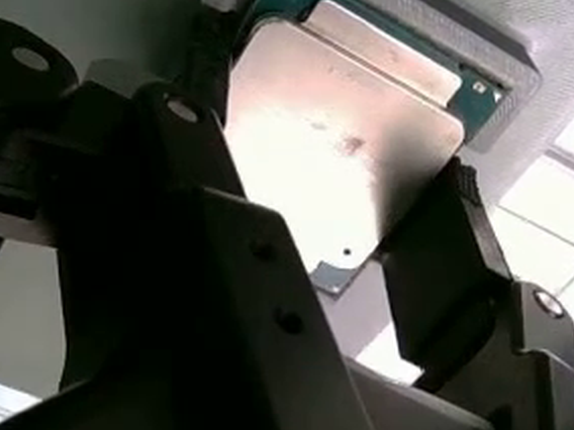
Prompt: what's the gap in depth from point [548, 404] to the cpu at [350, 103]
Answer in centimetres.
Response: Looks like 4.5 cm.

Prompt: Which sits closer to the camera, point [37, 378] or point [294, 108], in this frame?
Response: Closer: point [294, 108]

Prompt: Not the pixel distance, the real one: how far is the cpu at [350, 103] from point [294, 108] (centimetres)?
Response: It comes to 1.0 cm.

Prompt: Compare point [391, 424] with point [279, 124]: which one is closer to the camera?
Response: Point [391, 424] sits closer.

